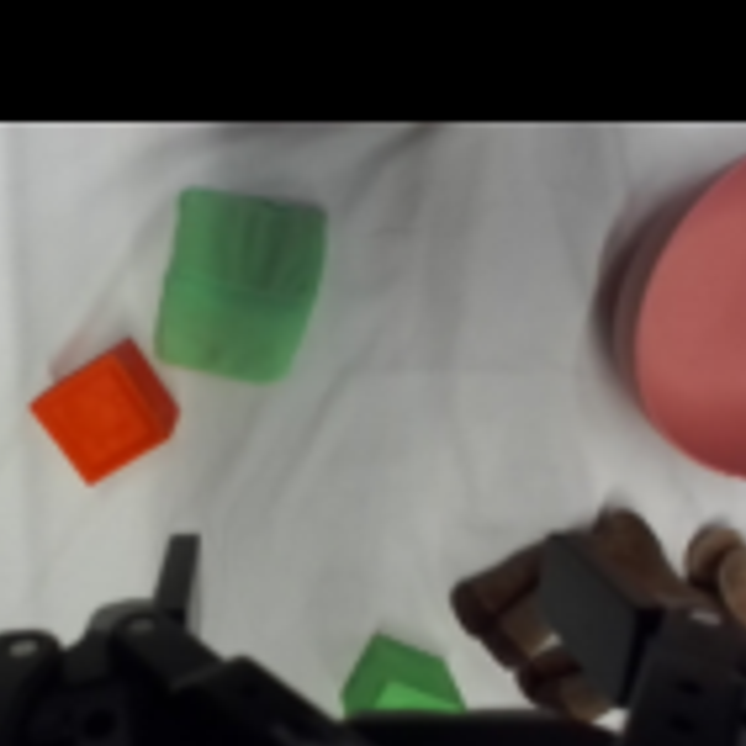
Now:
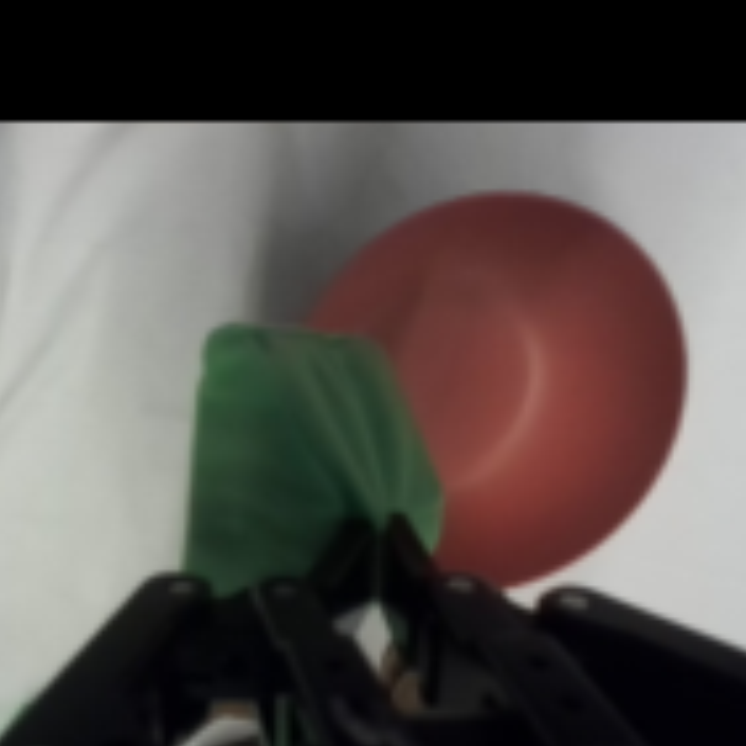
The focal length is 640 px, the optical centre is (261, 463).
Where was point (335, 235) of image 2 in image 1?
[632, 188]
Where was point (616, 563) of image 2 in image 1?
out of view
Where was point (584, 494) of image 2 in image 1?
out of view
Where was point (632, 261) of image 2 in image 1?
out of view
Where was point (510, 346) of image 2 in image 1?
out of view
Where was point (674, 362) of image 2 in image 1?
out of view
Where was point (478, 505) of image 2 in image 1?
out of view
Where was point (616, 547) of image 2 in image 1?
out of view
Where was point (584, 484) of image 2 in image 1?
out of view
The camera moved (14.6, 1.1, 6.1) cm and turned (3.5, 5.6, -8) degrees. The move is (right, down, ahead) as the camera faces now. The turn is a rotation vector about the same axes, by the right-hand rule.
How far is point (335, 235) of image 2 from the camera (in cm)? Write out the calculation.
Match in image 1: (632, 188)
Lens distortion: small
With the camera's turn undone = (632, 188) rotated by (-3.5, -5.6, 8) degrees = (575, 291)
Shift in x = 575 − 335 = 240 px
Pixels from centre = 575 − 261 = 314 px
Depth = (focal length × move right − pixels from centre × move ahead) ÷ shift = (640 × 14.6 − 314 × 6.1) ÷ 240 = (9344 − 1915.4) ÷ 240 = 7428.6 ÷ 240 = 31.0 cm
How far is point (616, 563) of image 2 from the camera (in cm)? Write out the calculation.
Match in image 1: out of view, so can't triangulate
Estimated depth ≈ 36.2 cm
